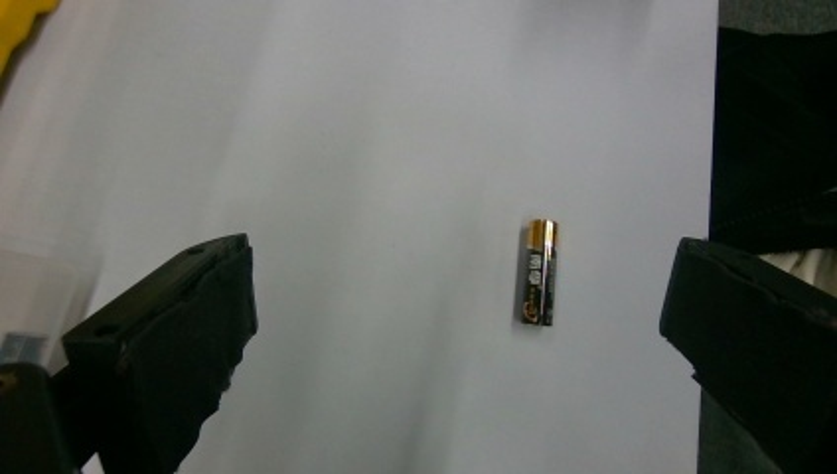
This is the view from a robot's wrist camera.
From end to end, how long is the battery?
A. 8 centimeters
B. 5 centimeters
B
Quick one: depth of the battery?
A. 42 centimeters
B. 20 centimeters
B
